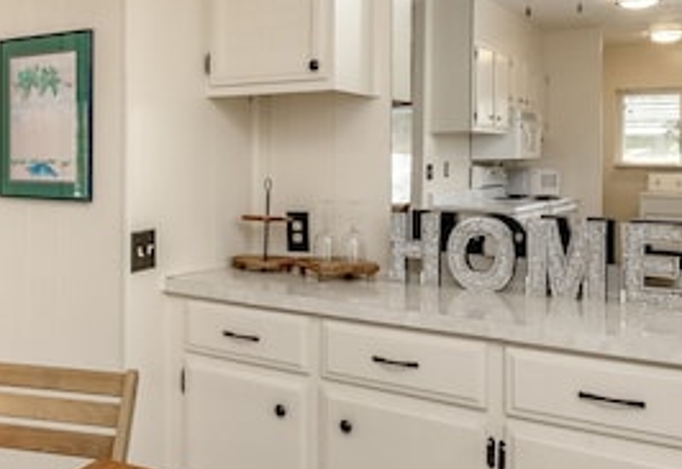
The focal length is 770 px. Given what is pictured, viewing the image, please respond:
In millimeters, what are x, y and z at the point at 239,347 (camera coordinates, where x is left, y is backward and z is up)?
(306, -2276, -328)

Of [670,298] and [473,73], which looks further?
[473,73]

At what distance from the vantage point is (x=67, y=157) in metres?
2.29

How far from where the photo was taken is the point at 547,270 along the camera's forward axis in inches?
92.3

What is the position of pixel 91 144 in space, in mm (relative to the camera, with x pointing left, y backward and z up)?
(768, -2263, 276)

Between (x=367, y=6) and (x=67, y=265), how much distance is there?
1279mm

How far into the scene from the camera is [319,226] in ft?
8.89

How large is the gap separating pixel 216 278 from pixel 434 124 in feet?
2.86

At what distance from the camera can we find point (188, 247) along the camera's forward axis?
250cm

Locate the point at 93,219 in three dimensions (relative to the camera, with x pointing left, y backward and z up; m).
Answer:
(0.76, -2.27, 0.04)

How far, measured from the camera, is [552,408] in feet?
6.30

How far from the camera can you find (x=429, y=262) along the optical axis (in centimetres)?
245

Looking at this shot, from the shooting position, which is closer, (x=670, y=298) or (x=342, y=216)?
(x=670, y=298)

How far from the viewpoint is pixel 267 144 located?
2.81 m

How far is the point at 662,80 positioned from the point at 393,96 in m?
0.74

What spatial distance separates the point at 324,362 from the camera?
2153mm

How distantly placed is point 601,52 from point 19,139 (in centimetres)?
180

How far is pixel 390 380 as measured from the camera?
2.08 meters

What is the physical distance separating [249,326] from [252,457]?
37 centimetres

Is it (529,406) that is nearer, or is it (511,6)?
(529,406)

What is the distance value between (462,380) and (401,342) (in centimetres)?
17
